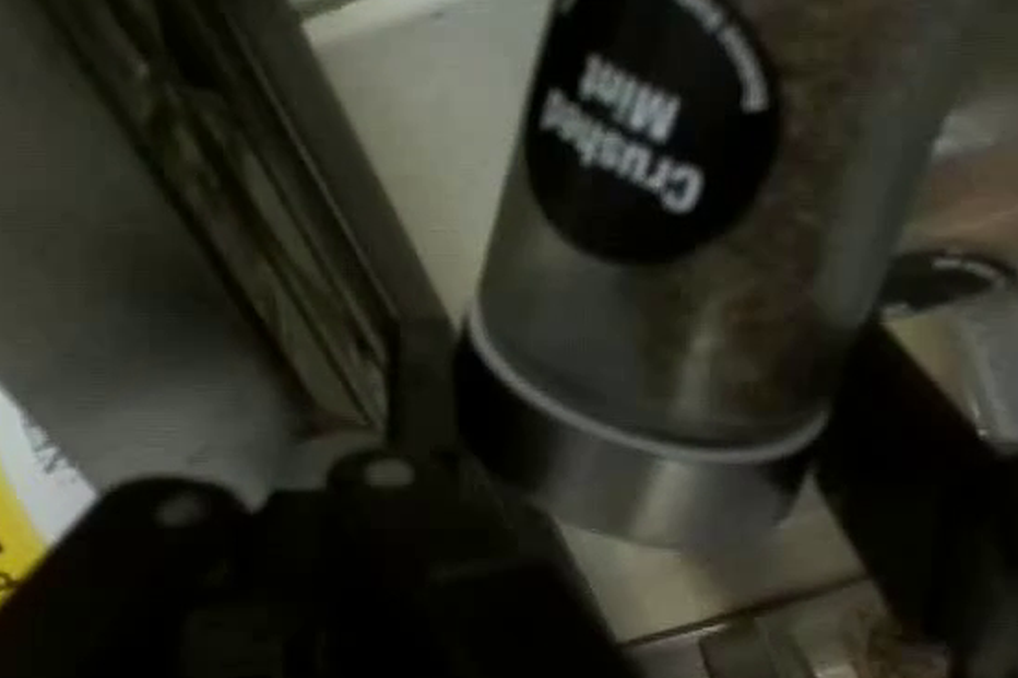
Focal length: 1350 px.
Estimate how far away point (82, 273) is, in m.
0.120
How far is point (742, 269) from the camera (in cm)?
13.4
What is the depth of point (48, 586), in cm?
10.6
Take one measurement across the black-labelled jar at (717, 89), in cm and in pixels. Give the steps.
True span ≈ 3.9 cm
Endpoints: (544, 44), (928, 144)
Span in pixels = sqrt((928 - 544)^2 + (144 - 44)^2) = 397 px
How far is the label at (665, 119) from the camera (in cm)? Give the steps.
True span ≈ 2.5 cm
Endpoints: (536, 76), (774, 156)
Span in pixels = sqrt((774 - 536)^2 + (156 - 76)^2) = 251 px
Depth = focal length * true span / span in pixels = 1350 * 2.5 / 251 = 13.4 cm
